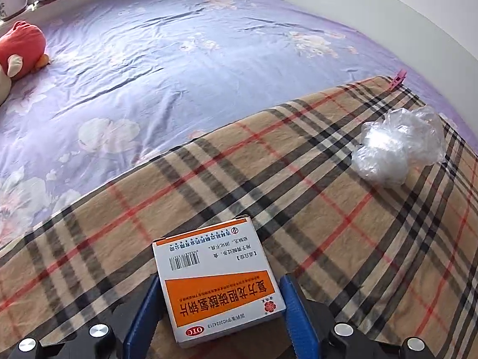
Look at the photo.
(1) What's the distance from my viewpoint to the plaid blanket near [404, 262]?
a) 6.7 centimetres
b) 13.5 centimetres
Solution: b
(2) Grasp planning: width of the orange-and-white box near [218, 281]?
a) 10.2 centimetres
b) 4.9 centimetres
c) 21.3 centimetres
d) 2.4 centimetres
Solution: b
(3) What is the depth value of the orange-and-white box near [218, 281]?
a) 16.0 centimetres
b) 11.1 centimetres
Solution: b
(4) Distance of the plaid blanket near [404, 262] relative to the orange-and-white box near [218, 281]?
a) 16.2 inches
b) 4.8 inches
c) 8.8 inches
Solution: b
